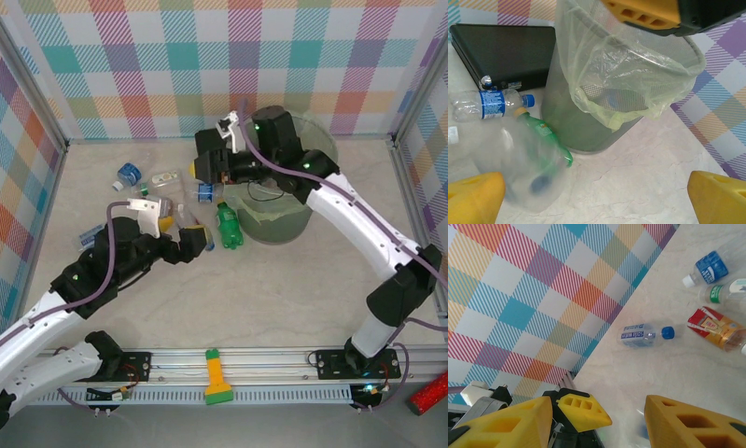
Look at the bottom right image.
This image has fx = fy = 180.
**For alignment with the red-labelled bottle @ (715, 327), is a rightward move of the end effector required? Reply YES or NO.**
YES

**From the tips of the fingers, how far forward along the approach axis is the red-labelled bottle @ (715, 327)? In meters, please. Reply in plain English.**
Projected onto the approach axis, the distance from the fingertips to the red-labelled bottle @ (715, 327) comes to 0.26 meters.

